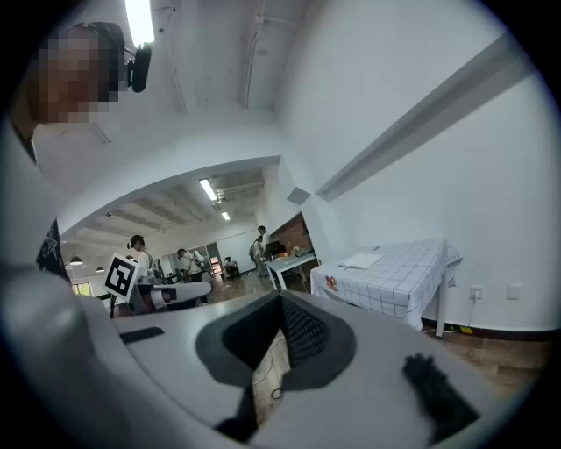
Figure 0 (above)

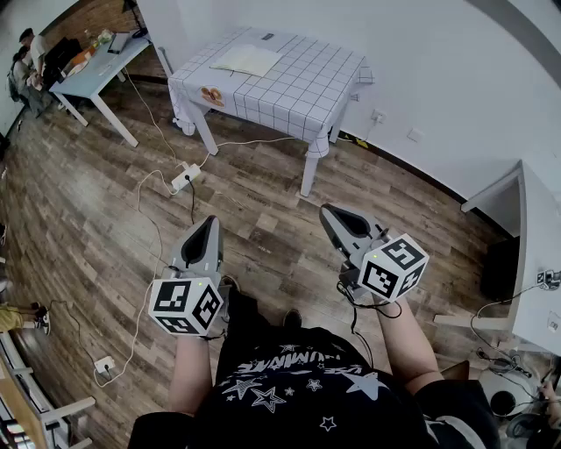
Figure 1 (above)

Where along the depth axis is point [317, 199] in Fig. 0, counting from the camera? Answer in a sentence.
The image puts point [317, 199] in Fig. 0 at a depth of 4.9 feet.
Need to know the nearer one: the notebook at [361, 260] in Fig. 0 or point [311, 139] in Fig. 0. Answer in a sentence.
When the notebook at [361, 260] in Fig. 0 and point [311, 139] in Fig. 0 are compared by distance to the camera, the closer is the notebook at [361, 260] in Fig. 0.
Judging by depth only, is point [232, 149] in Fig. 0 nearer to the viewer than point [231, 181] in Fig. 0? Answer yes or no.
Yes.
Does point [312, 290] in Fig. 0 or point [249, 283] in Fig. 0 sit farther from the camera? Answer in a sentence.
Of point [312, 290] in Fig. 0 and point [249, 283] in Fig. 0, the one with the larger depth is point [249, 283] in Fig. 0.
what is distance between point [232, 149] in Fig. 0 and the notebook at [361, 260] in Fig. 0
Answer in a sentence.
The 3D distance between point [232, 149] in Fig. 0 and the notebook at [361, 260] in Fig. 0 comes to 5.9 feet.
